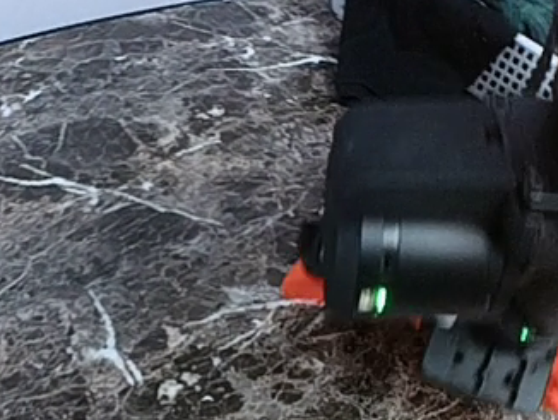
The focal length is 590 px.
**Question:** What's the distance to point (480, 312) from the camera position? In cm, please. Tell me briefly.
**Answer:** The camera is separated from point (480, 312) by 17.8 centimetres.

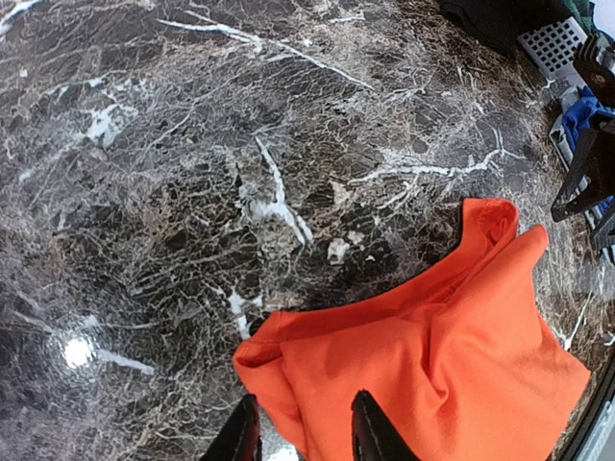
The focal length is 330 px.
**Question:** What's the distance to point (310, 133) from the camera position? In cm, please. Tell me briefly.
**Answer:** The camera is separated from point (310, 133) by 20.6 centimetres.

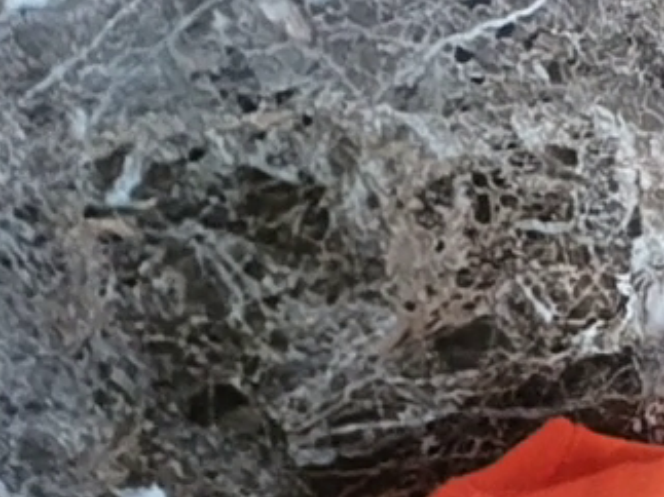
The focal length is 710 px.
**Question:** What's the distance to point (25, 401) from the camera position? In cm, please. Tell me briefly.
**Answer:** The camera is separated from point (25, 401) by 10.8 centimetres.

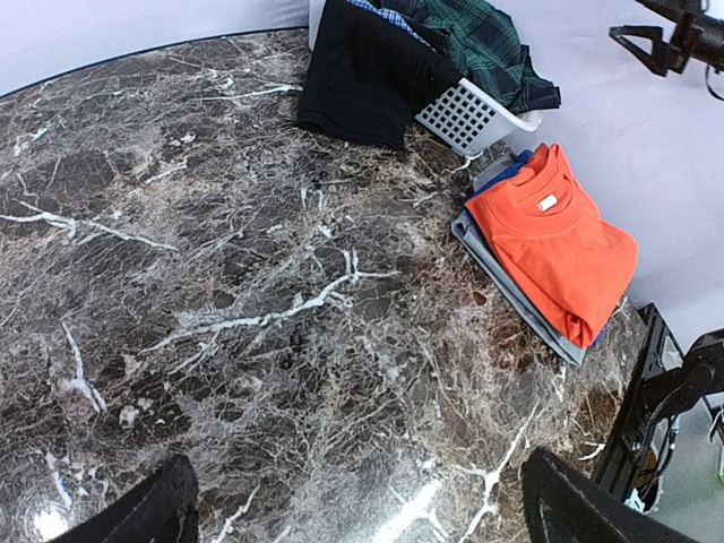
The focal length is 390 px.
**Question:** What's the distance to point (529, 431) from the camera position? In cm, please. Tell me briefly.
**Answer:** The camera is separated from point (529, 431) by 32.8 centimetres.

